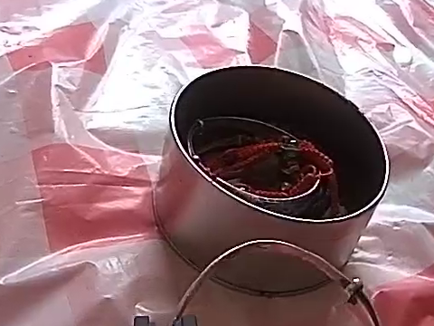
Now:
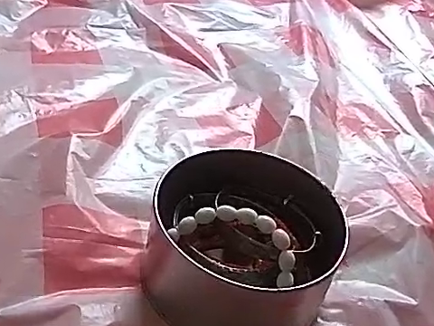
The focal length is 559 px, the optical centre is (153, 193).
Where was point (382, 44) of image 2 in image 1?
out of view
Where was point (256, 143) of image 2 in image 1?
[253, 60]
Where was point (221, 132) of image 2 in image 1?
[211, 52]
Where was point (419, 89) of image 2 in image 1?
out of view
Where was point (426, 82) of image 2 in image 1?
out of view
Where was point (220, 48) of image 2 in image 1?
out of view
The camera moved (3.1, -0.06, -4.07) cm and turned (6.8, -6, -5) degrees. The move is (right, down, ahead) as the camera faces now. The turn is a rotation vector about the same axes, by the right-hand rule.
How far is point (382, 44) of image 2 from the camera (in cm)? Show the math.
In image 1: out of view, so can't triangulate
Depth ≈ 50.6 cm
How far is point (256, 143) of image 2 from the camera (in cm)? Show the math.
In image 1: (253, 60)
Lens distortion: small
Corrected for the turn = (253, 60) rotated by (-6.8, 6, 5) degrees = (321, 138)
Disparity in x = 321 − 256 = 65 px
Pixels from centre = 321 − 153 = 168 px
Depth = (focal length × move right − pixels from centre × move ahead) ÷ disparity = (559 × 3.1 − 168 × (-4.07)) ÷ 65 = (1732.9 − (-683.76)) ÷ 65 = 2416.66 ÷ 65 = 37.2 cm
